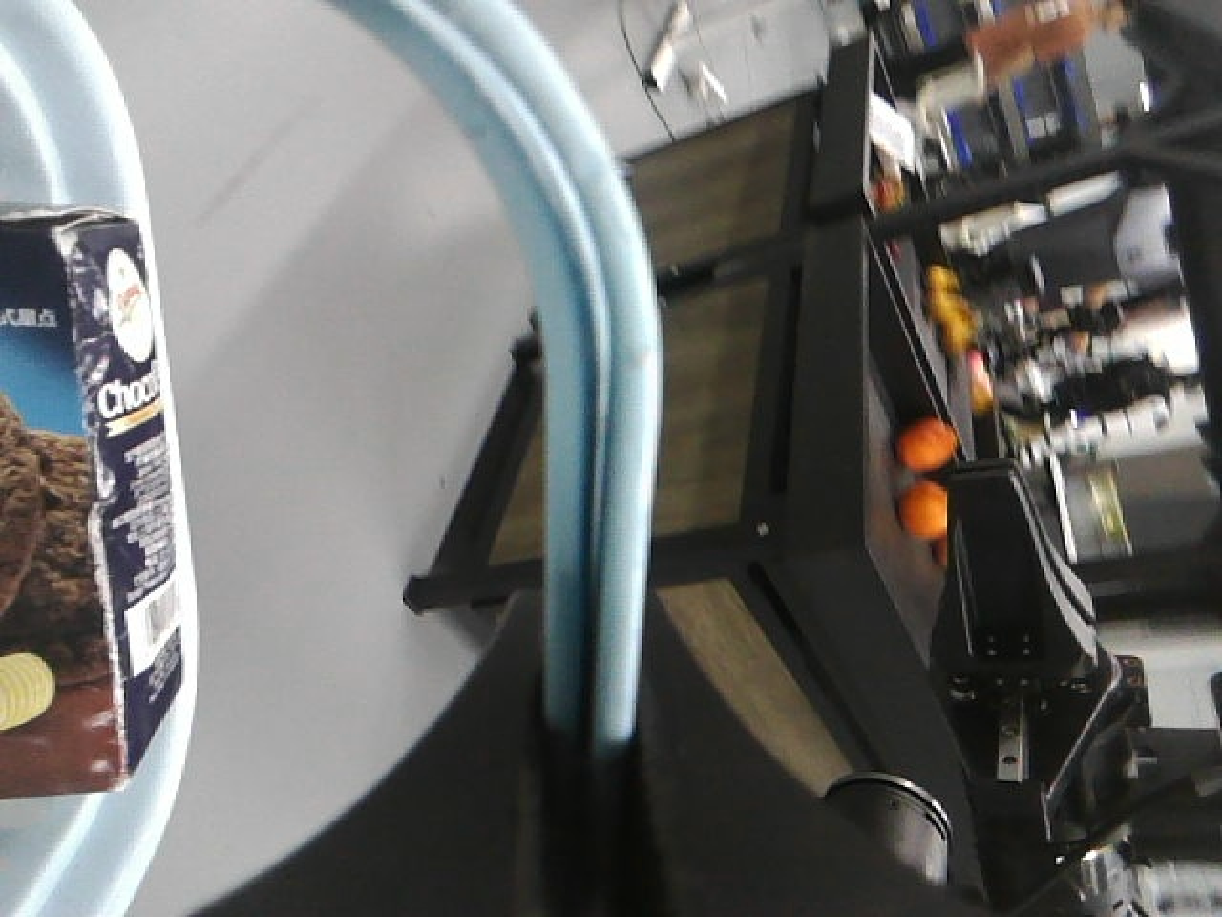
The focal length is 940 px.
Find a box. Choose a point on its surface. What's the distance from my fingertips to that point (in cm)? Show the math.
Where the fingertips would meet: at (589, 654), depth ≈ 12.0 cm
Box: at (90, 650), depth ≈ 19.0 cm
Ahead = object depth − fingertip depth = 19.0 − 12.0 = 7.0 cm
Right of the fingertips ≈ -9.9 cm
Down from the fingertips ≈ 1.6 cm
Total distance = √(ahead² + right² + down²) = √(7.0² + (-9.9)² + 1.6²) = 12.2 cm
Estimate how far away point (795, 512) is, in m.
1.200
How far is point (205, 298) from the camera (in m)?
1.280
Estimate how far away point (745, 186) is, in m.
2.058
